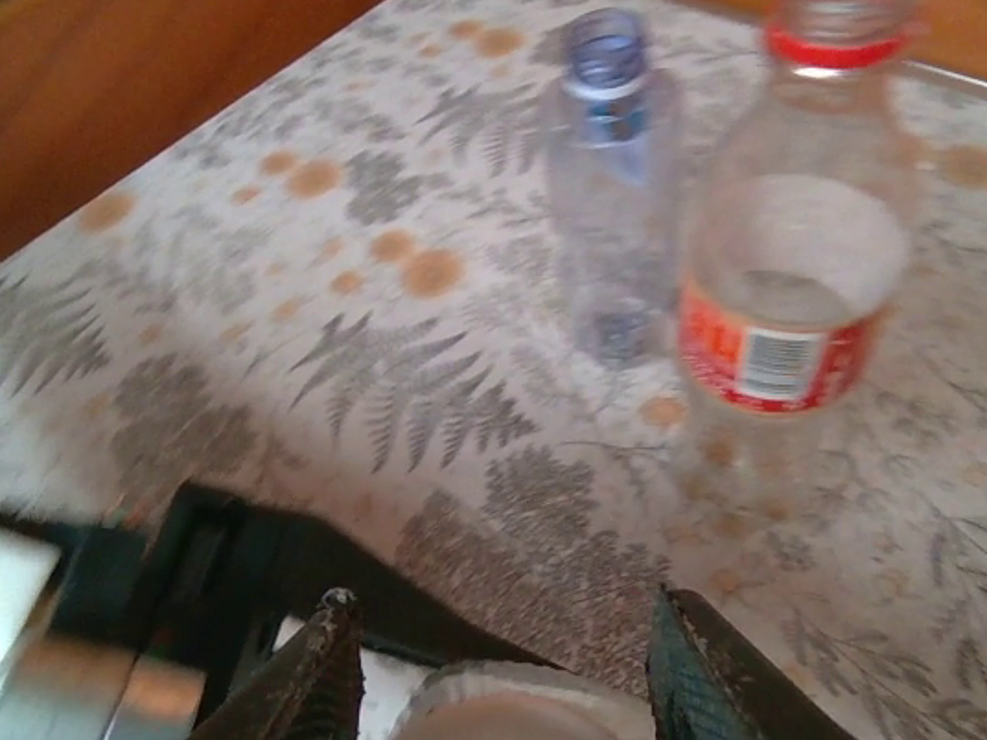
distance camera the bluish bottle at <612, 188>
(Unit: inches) Estimated at 11.3in.
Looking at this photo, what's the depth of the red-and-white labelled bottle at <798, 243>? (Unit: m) Its depth is about 0.185m.
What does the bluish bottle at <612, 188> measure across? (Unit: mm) About 56mm across.
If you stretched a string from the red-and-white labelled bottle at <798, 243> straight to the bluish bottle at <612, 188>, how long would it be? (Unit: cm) ~11.5cm
